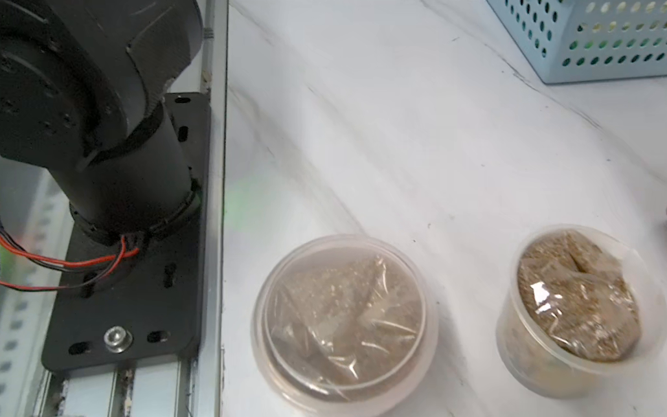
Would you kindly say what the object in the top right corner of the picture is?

It is a light blue plastic basket with holes in its sides.

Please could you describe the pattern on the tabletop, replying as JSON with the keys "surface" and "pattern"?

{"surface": "tabletop", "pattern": "marble-like grey veins on white"}

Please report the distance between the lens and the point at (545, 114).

Somewhere near 372 millimeters.

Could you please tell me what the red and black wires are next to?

The black robotic arm's base

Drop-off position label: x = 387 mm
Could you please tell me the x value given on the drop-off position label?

The drop-off position label gives an x value of 387 mm.

